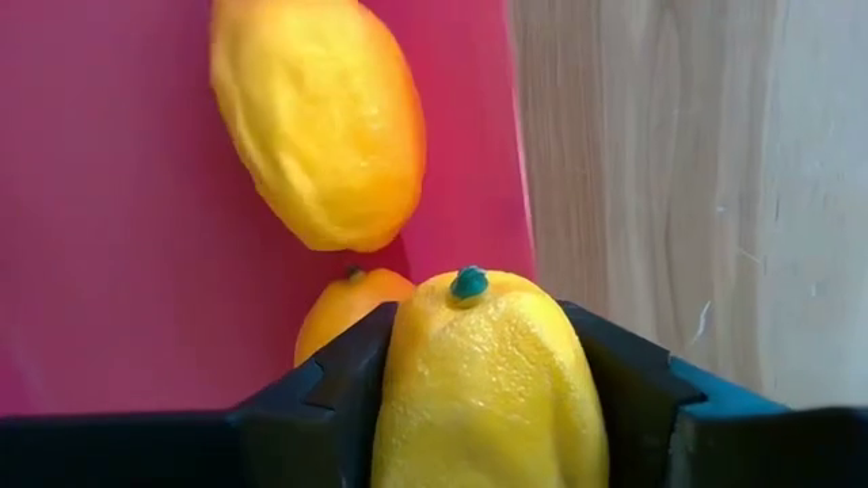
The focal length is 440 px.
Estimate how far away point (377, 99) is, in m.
0.10
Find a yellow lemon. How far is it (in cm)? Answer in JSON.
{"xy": [490, 422], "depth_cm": 6.6}
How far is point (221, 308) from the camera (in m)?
0.17
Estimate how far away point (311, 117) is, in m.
0.10
